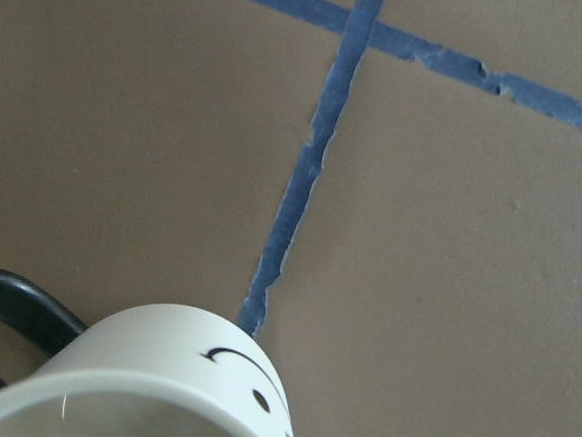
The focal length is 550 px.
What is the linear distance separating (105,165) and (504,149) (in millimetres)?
147

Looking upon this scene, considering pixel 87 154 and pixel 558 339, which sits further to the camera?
pixel 558 339

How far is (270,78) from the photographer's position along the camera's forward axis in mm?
197

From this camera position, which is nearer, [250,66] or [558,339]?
[250,66]

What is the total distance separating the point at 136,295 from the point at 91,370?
5.3 centimetres

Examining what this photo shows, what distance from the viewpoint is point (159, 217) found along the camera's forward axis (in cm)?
19.7

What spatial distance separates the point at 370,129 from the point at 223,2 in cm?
7.0

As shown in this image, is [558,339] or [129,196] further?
[558,339]

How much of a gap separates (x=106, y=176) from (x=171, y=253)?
0.04 meters

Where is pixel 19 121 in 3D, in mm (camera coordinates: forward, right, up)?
(189, -96, 34)

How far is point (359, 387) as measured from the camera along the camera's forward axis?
0.21 m

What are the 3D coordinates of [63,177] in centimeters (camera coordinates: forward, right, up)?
(19.2, -8.1, 1.5)

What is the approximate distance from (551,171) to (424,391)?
96 mm

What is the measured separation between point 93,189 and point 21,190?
0.03 m

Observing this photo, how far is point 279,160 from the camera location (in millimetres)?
200

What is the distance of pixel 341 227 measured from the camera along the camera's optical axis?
8.07 inches

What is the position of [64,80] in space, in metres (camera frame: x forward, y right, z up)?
(0.189, -0.080, 0.049)

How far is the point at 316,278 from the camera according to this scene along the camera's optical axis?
0.21 meters

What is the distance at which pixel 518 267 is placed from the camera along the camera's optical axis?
0.21m

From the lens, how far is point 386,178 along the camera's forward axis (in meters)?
0.20

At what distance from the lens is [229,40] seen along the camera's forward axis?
0.638 ft
